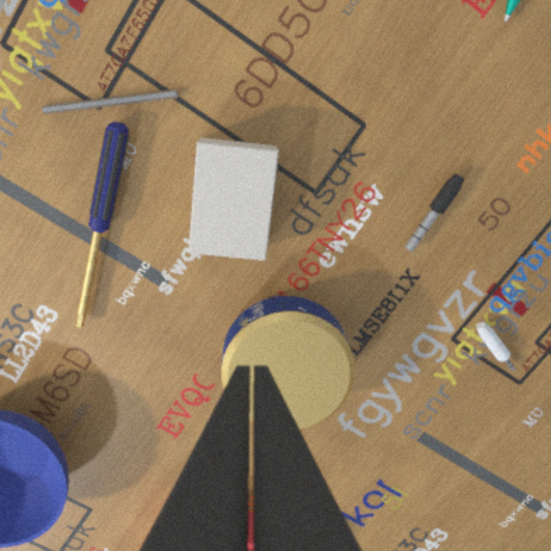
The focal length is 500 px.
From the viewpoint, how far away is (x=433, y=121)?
304 millimetres

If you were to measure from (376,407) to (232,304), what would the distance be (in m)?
0.131

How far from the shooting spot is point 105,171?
0.953 ft

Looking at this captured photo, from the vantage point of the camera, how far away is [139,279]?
329 millimetres

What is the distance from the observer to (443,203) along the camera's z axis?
0.312m

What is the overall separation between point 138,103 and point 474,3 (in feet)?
0.677

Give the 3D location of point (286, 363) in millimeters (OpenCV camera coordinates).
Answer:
(7, 54, 316)

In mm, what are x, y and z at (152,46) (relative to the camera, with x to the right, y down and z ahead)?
(-72, -134, 280)

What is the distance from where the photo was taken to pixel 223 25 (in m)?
0.279

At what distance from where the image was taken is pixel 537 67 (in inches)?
11.69

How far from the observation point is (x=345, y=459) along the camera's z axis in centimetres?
38.6

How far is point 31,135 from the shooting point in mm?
293

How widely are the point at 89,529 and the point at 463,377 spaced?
0.994 feet
